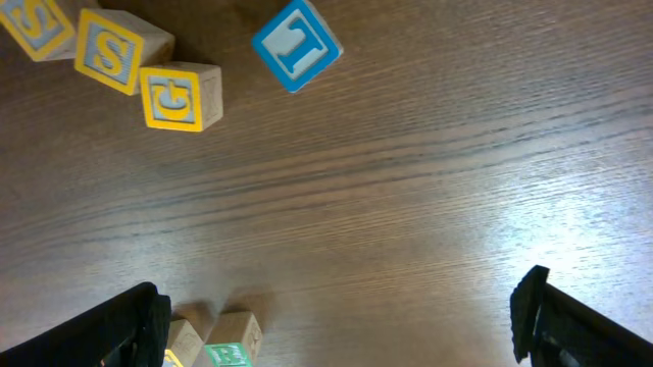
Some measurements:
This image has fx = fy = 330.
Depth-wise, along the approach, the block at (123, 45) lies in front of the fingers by 9.6 centimetres.
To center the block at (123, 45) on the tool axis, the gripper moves 9.5 centimetres left and 6.6 centimetres up.
